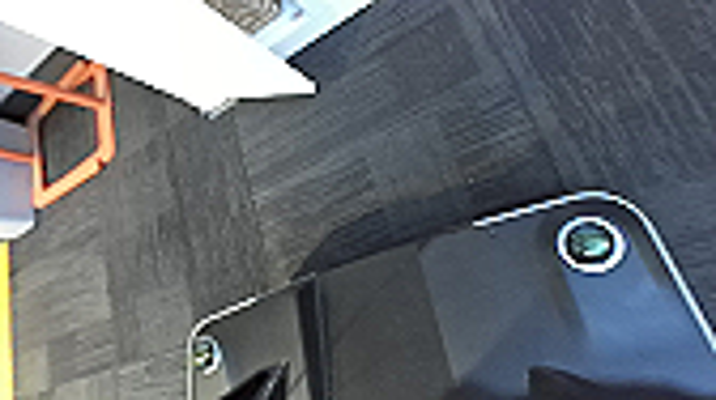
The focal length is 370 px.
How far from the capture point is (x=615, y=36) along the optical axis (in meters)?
0.609

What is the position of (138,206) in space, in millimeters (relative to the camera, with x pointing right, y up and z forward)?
(-631, -9, 1119)

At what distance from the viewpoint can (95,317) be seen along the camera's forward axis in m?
1.148

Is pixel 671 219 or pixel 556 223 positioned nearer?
pixel 556 223

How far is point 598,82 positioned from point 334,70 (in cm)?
52.7

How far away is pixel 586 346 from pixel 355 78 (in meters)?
0.673

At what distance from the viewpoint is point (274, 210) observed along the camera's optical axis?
2.937 ft

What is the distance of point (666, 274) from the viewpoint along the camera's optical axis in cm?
33.2

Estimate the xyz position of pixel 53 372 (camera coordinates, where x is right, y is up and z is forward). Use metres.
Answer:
(-0.968, -0.556, 1.212)

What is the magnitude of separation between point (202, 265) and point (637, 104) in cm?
98.0

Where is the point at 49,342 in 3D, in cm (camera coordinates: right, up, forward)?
(-100.8, -47.0, 124.5)

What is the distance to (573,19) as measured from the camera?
25.28 inches

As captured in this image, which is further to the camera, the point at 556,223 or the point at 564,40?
the point at 564,40

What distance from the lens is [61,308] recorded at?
123.6 centimetres

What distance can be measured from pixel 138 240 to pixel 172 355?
1.157 ft

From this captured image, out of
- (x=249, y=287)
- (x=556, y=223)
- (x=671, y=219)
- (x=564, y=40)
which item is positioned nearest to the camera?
(x=556, y=223)

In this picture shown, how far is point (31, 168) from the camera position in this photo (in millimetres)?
1396

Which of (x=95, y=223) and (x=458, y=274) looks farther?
(x=95, y=223)

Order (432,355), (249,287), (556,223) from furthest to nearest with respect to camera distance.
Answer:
1. (249,287)
2. (432,355)
3. (556,223)

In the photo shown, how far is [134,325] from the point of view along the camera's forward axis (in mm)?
1061

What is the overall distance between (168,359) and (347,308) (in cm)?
70.9

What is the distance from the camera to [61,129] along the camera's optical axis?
1365 mm

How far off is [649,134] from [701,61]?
123 mm
